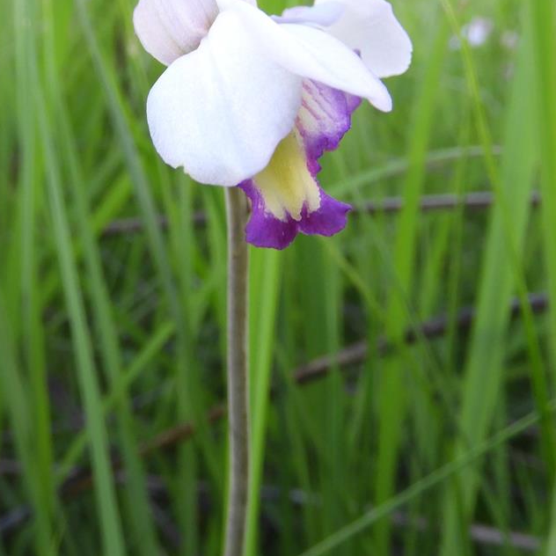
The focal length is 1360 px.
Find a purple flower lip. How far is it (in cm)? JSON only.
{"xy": [291, 227], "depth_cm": 16.3}
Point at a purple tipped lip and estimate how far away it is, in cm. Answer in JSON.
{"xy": [314, 148], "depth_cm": 16.9}
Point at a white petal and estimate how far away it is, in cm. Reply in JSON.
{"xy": [223, 106], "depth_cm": 15.1}
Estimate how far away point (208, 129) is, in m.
0.15
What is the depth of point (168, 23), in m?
0.16
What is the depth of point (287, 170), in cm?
16.6
